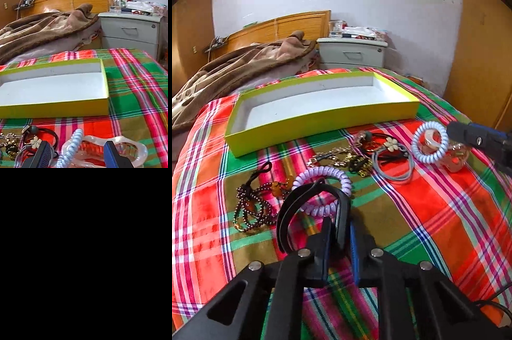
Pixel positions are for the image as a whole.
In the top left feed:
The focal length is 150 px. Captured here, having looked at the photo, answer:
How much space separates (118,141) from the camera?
0.466 feet

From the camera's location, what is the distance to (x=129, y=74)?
321 millimetres

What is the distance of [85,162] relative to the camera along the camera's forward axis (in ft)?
0.418

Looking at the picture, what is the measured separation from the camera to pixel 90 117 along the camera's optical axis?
222 mm

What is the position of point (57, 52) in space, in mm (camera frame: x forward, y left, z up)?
(739, 133, 166)

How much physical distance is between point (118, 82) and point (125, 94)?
0.048m

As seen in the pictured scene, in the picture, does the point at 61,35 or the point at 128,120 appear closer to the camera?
the point at 128,120

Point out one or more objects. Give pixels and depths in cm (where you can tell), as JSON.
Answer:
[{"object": "clear clip", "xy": [126, 151]}, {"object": "blue coil", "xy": [70, 148], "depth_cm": 12.9}]

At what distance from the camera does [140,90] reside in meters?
0.264

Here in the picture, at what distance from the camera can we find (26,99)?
27.2cm

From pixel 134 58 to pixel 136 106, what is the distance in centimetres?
20.2

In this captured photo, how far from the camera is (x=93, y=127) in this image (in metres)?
0.203

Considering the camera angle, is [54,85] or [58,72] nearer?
[54,85]

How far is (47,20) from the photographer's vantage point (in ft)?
3.794

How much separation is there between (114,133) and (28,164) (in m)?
0.138

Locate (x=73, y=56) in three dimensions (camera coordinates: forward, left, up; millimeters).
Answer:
(425, 31, 81)

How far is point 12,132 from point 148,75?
0.976ft

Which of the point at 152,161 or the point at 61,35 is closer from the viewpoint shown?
the point at 152,161
